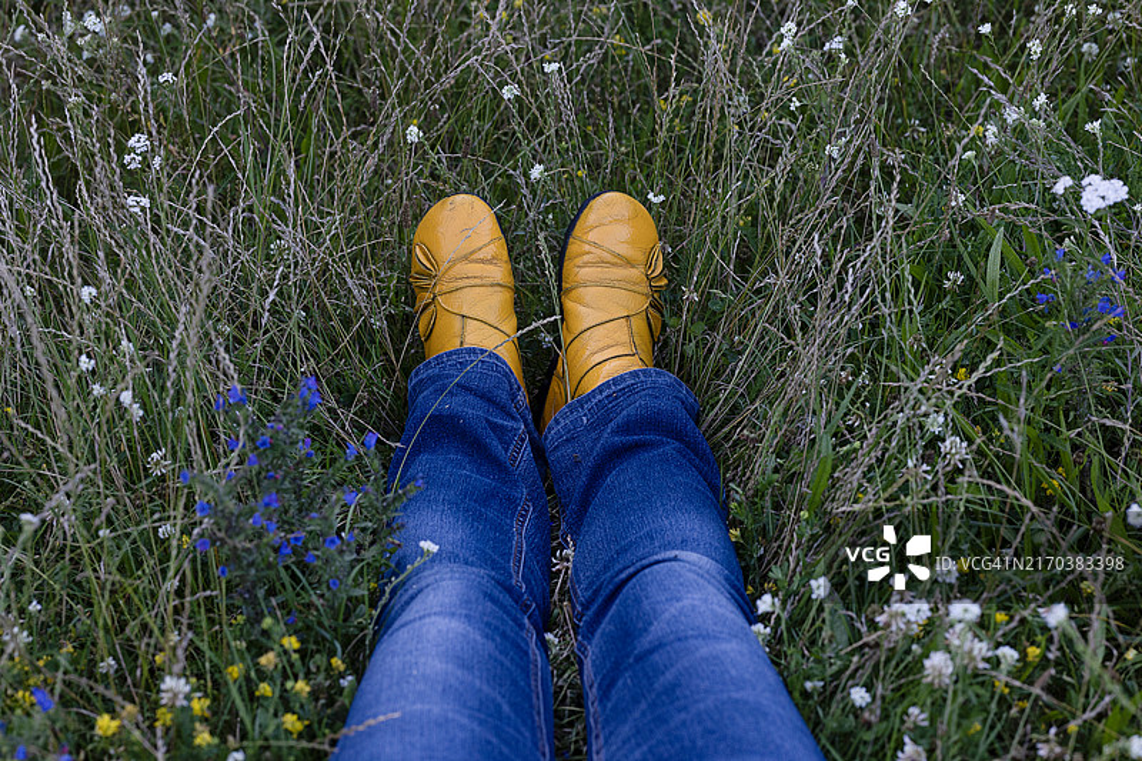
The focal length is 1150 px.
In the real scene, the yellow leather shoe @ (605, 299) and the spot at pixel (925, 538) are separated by 38.8 cm, point to point.
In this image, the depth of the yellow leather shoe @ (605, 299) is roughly 108.8 cm.
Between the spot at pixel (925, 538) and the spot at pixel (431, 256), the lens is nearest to the spot at pixel (925, 538).
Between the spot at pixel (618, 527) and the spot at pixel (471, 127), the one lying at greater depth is the spot at pixel (471, 127).
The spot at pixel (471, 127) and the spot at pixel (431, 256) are 17.1 cm apart.
